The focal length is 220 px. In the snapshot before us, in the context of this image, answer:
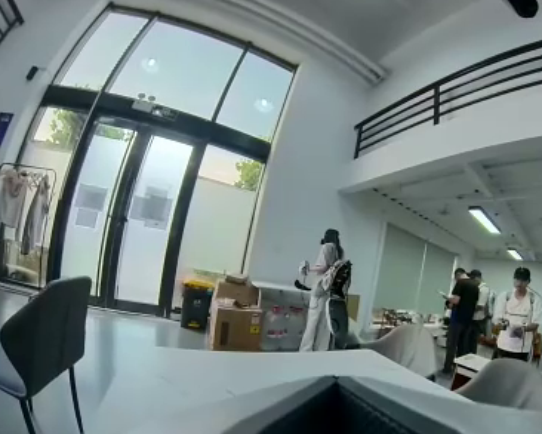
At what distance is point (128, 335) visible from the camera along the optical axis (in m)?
1.98

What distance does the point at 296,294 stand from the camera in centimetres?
257.0

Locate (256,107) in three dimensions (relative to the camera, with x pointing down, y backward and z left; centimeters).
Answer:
(-167.7, -347.3, 26.1)

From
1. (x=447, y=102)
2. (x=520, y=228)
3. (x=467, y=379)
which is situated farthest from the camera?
(x=520, y=228)

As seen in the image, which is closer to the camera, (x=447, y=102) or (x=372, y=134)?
(x=447, y=102)

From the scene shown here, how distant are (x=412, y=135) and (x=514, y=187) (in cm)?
155.5

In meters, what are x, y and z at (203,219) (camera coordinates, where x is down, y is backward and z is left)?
(0.025, -3.059, 0.890)

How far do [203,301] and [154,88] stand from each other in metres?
2.93

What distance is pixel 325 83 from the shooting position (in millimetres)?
3605

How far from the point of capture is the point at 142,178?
2.92 metres

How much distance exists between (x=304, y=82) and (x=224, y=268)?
3.11 m

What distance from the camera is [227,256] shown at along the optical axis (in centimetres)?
305.9

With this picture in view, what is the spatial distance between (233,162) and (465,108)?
2.97 meters

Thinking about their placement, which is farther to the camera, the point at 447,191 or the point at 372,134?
the point at 372,134

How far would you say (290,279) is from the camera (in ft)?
9.84

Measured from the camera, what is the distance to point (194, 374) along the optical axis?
0.38 meters

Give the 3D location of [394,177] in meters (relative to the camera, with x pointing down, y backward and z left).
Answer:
(-0.552, -2.509, -1.479)

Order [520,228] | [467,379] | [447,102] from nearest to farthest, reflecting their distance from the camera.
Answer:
[467,379], [447,102], [520,228]

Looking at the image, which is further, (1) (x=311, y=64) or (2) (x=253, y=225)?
(1) (x=311, y=64)

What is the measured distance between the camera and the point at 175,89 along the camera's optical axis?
123.03 inches

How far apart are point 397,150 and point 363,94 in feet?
6.66

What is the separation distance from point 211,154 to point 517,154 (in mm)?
3688

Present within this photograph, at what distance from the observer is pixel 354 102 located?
3.72 m
